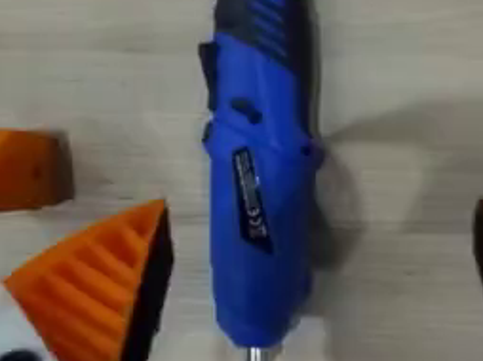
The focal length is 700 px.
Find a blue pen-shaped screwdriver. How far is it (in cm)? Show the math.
Pixel: (259, 135)
Edges: (210, 161), (322, 158)
Size in pixels = sqrt((322 - 210)^2 + (161 - 158)^2) = 112 px
Physical size: about 5.5 cm
Distance = focal length * physical size / size in pixels = 700 * 5.5 / 112 = 34.4 cm
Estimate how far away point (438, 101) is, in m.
0.363
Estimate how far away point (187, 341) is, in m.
0.370
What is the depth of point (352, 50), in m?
0.365
